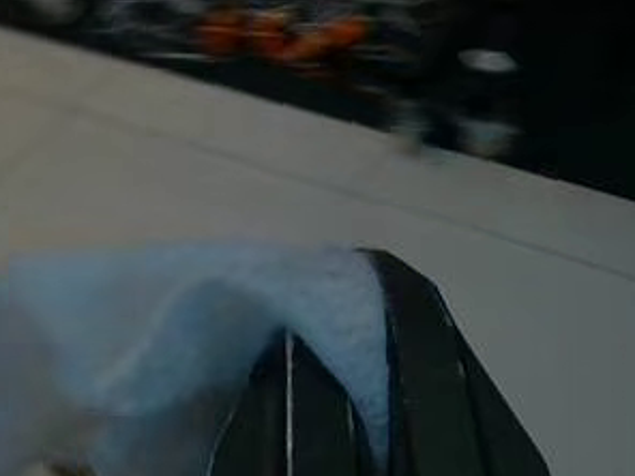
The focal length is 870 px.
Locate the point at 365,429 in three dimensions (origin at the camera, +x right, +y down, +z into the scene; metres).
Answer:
(0.004, 0.017, 0.078)

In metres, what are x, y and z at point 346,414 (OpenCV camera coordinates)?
(0.002, 0.015, 0.078)

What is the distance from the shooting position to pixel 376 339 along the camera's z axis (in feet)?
0.27

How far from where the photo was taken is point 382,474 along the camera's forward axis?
0.08 meters

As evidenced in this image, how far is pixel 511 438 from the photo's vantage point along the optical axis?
0.08m

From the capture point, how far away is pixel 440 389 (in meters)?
0.08

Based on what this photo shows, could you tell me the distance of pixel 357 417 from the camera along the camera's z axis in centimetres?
7.9

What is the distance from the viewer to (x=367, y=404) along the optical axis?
7.9cm

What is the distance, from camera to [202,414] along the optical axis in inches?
3.86

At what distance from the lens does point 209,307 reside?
0.09 m

